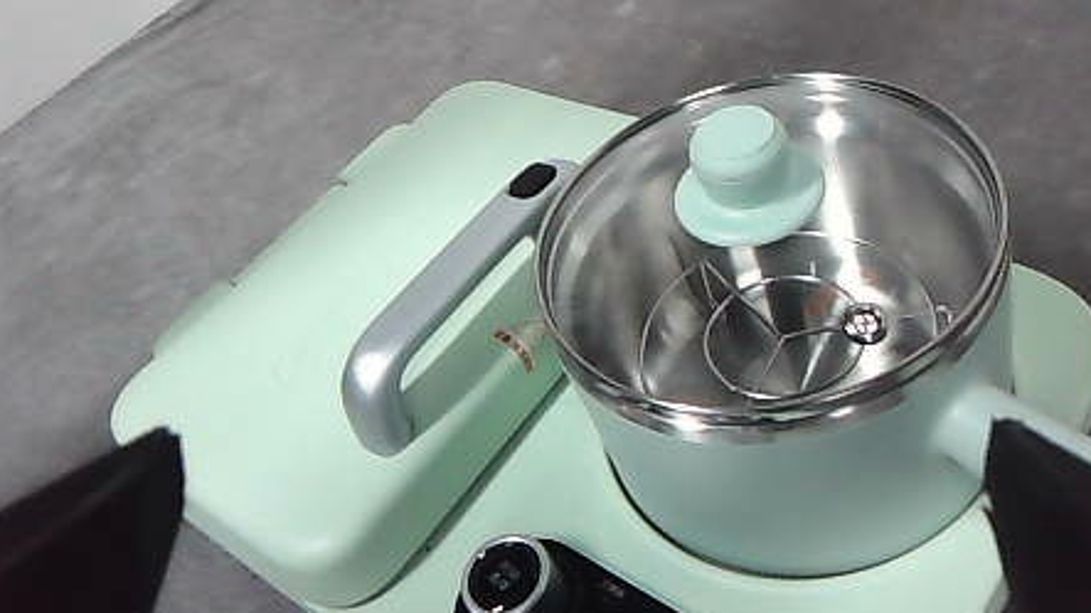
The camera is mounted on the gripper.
1. What's the lid located at (818, 289)'s width? Tell me briefly.
My estimate is 153 millimetres.
